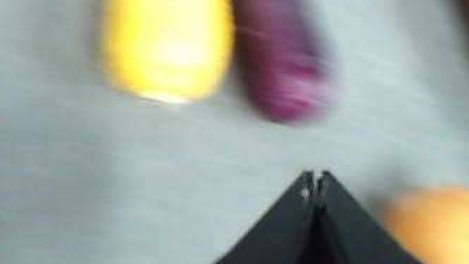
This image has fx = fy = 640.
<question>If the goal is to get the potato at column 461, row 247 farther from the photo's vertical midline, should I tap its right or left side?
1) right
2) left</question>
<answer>2</answer>
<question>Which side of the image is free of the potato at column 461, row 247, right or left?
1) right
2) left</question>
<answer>2</answer>
